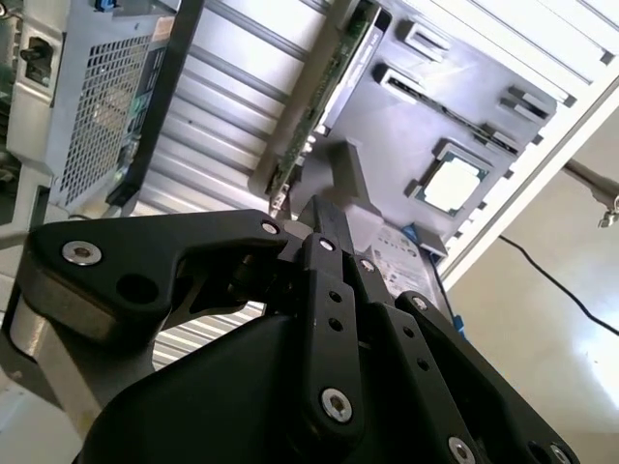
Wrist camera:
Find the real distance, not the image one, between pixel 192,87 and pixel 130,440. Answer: 0.332 meters
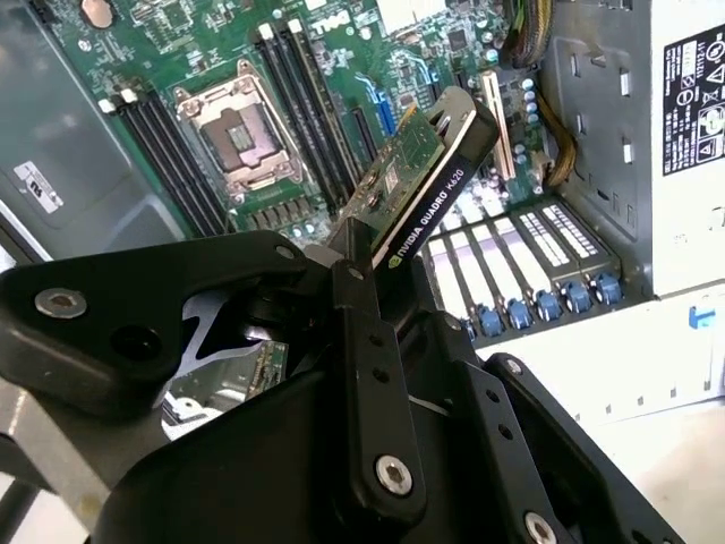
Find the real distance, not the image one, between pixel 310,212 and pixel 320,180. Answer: 0.032 meters
